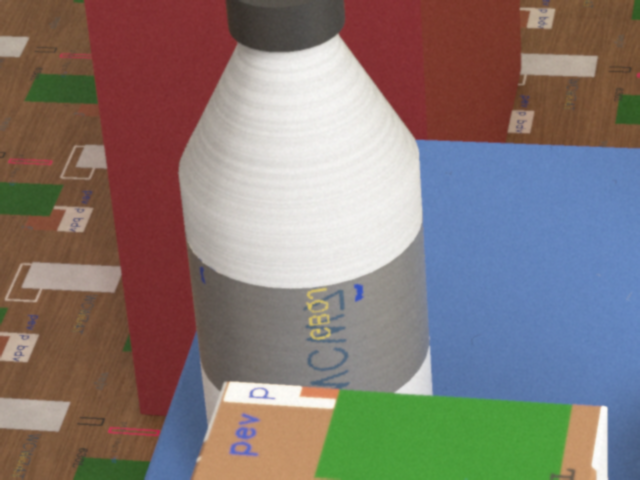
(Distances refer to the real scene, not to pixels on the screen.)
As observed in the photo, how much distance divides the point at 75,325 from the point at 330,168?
154.8 cm

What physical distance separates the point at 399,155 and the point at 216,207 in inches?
1.95

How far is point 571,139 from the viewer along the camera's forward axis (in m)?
2.38

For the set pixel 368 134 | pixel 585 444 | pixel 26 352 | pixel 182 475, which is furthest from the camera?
pixel 26 352

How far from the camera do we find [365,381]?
70.4cm

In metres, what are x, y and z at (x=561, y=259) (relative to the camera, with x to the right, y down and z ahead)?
(0.080, 0.006, 0.871)

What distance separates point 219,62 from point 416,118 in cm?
14.6

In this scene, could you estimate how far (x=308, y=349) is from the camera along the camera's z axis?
693mm

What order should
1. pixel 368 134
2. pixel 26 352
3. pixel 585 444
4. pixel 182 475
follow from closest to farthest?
pixel 585 444 < pixel 368 134 < pixel 182 475 < pixel 26 352

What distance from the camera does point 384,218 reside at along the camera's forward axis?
68.0 centimetres

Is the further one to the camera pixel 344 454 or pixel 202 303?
pixel 202 303

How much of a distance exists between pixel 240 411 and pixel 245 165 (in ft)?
0.63

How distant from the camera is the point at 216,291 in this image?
69.5cm

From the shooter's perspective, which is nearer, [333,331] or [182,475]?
[333,331]

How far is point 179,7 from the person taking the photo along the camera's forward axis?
6.123 feet

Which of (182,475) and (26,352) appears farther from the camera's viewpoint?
(26,352)

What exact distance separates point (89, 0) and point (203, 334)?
3.891 ft

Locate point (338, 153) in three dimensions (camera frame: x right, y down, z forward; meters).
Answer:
(0.005, -0.022, 0.671)

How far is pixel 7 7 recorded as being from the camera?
2650 mm

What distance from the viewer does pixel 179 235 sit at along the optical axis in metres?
1.98

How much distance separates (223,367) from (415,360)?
0.171 feet

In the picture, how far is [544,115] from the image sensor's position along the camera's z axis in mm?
2419

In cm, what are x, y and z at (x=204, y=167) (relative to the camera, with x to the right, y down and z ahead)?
(-3.0, -1.9, 68.3)
